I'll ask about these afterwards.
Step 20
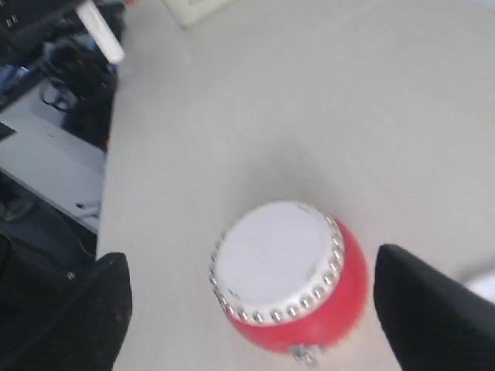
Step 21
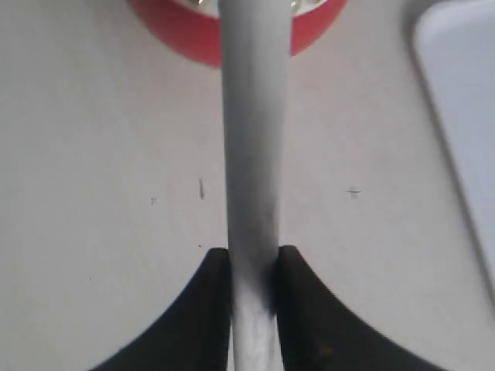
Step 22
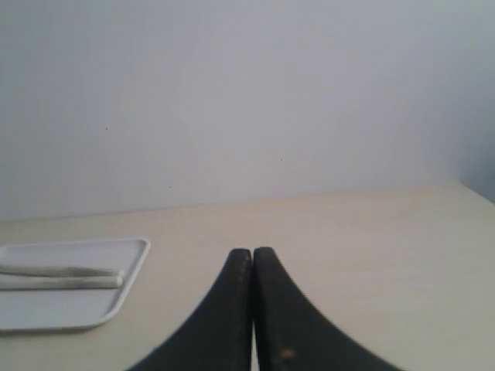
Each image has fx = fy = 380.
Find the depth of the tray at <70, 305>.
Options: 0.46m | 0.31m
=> 0.46m
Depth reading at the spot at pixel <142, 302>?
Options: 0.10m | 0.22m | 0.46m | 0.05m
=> 0.46m
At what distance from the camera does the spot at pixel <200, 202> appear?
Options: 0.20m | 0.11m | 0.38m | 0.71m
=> 0.71m
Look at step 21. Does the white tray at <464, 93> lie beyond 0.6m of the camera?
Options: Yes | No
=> No
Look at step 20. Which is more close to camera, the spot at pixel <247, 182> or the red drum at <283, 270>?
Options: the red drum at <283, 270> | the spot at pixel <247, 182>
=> the red drum at <283, 270>
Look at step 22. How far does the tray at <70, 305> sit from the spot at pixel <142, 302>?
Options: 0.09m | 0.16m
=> 0.09m
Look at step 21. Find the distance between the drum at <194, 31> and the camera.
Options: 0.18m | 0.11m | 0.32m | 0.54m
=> 0.18m
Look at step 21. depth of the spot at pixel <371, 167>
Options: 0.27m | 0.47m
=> 0.27m
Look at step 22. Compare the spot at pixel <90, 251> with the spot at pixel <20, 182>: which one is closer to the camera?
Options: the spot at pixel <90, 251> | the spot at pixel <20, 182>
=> the spot at pixel <90, 251>
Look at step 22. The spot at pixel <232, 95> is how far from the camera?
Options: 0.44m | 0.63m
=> 0.63m
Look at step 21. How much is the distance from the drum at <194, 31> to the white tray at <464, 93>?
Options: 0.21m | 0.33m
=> 0.21m
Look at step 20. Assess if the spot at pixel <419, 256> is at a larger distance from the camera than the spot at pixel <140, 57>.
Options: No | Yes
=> No
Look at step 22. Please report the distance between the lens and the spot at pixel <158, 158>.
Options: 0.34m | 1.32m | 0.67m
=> 0.67m
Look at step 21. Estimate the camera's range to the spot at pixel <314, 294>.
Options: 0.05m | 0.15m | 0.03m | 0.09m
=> 0.09m
